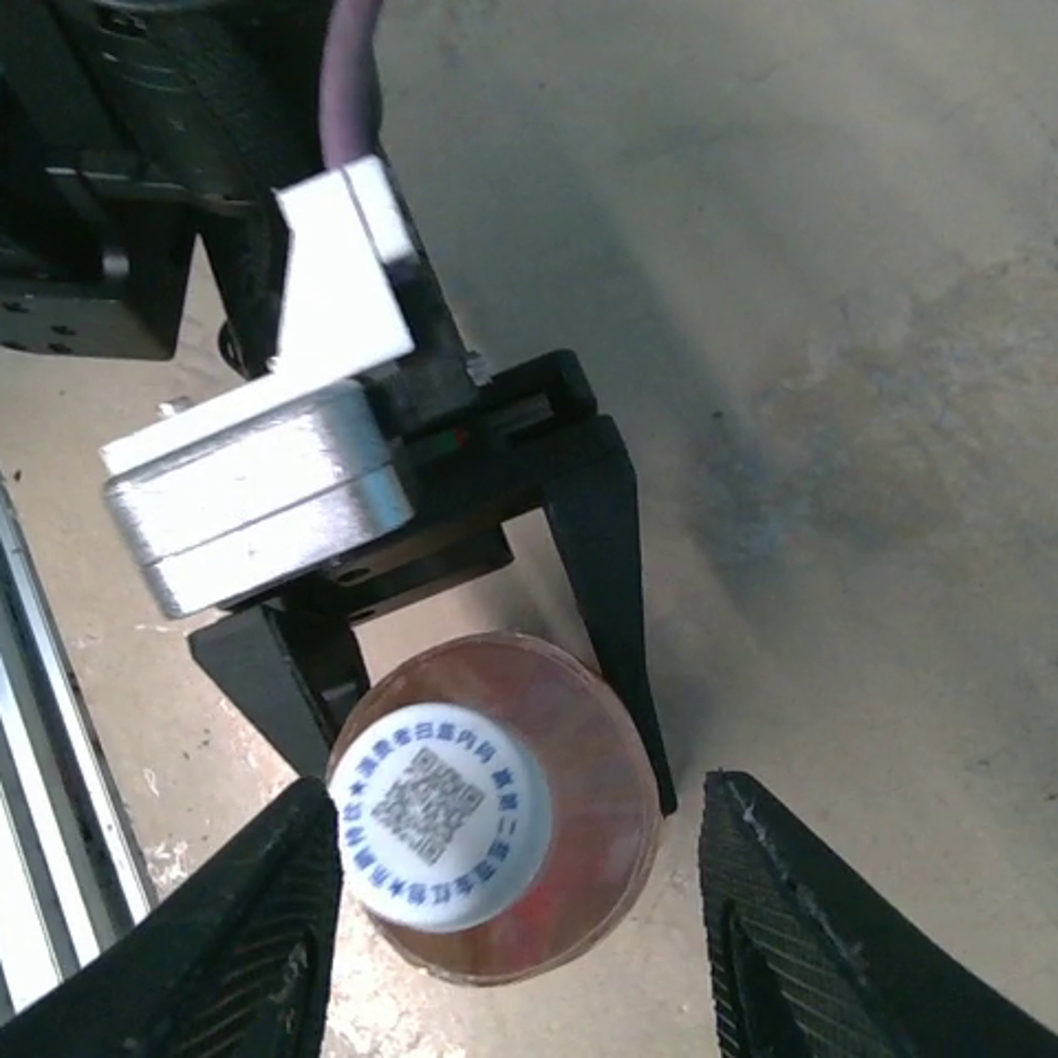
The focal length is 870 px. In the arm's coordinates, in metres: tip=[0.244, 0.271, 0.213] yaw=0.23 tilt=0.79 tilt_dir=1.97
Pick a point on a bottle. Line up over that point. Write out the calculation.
Bottle: pixel (574, 750)
Going straight down, the gripper lands at: (550, 811)
Gap right in the image ≈ -0.001 m
Gap up in the image ≈ 0.009 m
Image right, in the arm's axes = (cos(yaw), sin(yaw)) = (cos(0.23), sin(0.23)) = (0.974, 0.228)
Image up, in the arm's axes = (-sin(yaw), cos(yaw)) = (-0.228, 0.974)
Move = gap right × image right + gap up × image up = -0.001 × (0.974, 0.228) + 0.009 × (-0.228, 0.974) = (-0.003, 0.009) m
Goal = tip + move = (0.244, 0.271) + (-0.003, 0.009) = (0.241, 0.280) m
Length of the move = √((-0.003)² + 0.009²) = 0.009 m
Lined up to begin with (within 0.02 m)? 0.009 < 0.02, so yes
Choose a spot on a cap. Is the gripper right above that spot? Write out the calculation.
Cap: pixel (441, 816)
Going straight down, the gripper lands at: (550, 811)
Gap right in the image ≈ -0.013 m
Gap up in the image ≈ 0.000 m
Image right, in the arm's axes = (cos(yaw), sin(yaw)) = (cos(0.23), sin(0.23)) = (0.974, 0.228)
Image up, in the arm's axes = (-sin(yaw), cos(yaw)) = (-0.228, 0.974)
Move = gap right × image right + gap up × image up = -0.013 × (0.974, 0.228) + 0.000 × (-0.228, 0.974) = (-0.013, -0.003) m
Goal = tip + move = (0.244, 0.271) + (-0.013, -0.003) = (0.231, 0.268) m
Length of the move = √((-0.013)² + (-0.003)²) = 0.013 m
Lined up (within 0.02 m)? 0.013 < 0.02, so yes
